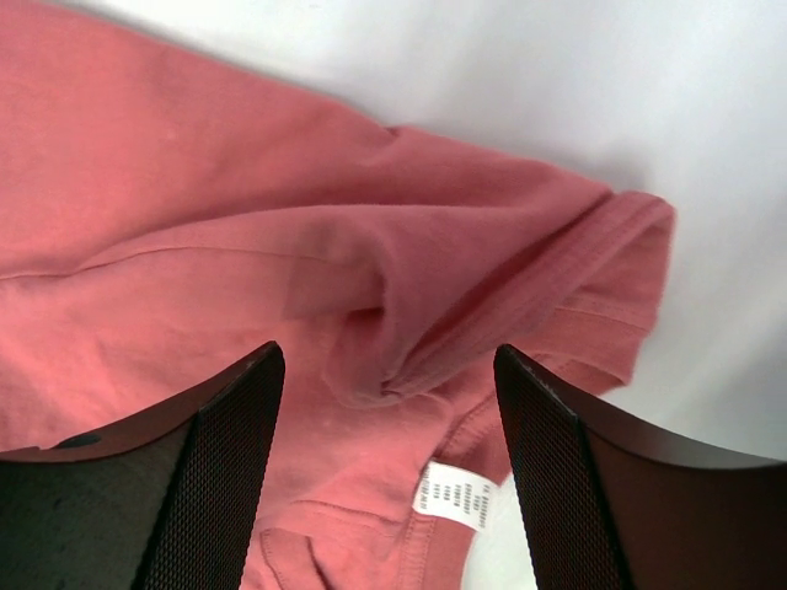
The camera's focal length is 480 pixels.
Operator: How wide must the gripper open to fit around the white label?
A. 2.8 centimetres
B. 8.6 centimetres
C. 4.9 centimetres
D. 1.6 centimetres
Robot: A
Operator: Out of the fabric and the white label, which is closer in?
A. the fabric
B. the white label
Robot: A
